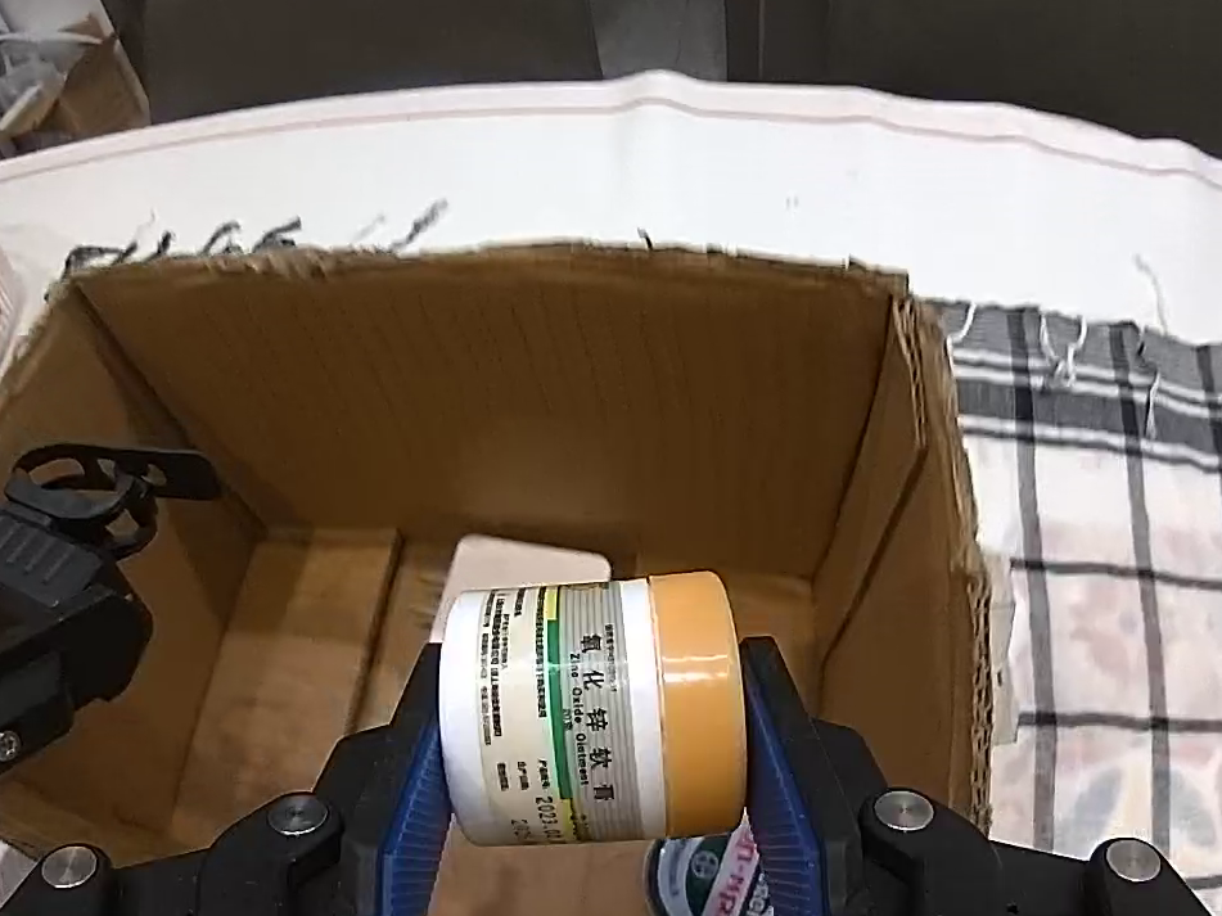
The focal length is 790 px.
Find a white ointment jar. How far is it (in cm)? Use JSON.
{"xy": [585, 707], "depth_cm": 9.5}
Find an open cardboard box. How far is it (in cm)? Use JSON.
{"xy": [482, 334], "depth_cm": 18.7}
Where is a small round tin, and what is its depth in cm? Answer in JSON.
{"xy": [713, 899], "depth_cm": 19.6}
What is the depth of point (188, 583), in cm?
25.9
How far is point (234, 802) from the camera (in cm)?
24.3
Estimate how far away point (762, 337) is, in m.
0.17
